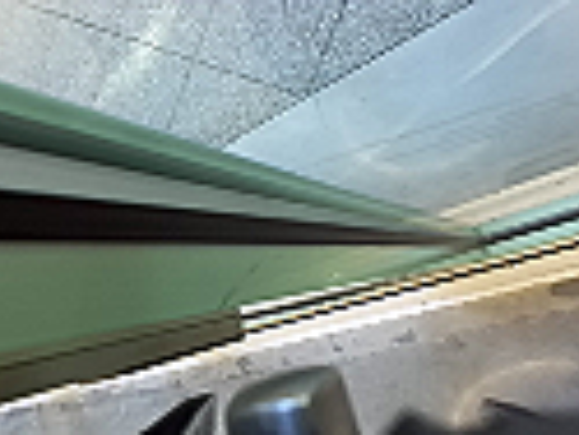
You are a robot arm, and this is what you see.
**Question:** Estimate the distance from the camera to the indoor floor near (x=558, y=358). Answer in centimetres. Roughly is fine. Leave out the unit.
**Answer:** 92

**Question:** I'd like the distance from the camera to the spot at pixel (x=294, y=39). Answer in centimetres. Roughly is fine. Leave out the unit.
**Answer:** 121

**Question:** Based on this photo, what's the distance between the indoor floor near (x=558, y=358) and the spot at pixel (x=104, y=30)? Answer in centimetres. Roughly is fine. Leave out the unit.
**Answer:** 150

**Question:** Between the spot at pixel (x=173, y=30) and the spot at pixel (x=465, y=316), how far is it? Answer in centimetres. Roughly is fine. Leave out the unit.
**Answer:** 118

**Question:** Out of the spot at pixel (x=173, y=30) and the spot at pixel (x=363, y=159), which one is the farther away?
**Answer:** spot at pixel (x=173, y=30)

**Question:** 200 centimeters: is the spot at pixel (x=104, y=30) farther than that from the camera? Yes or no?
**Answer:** No.

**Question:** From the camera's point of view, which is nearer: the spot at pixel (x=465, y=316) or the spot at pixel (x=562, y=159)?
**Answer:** spot at pixel (x=562, y=159)

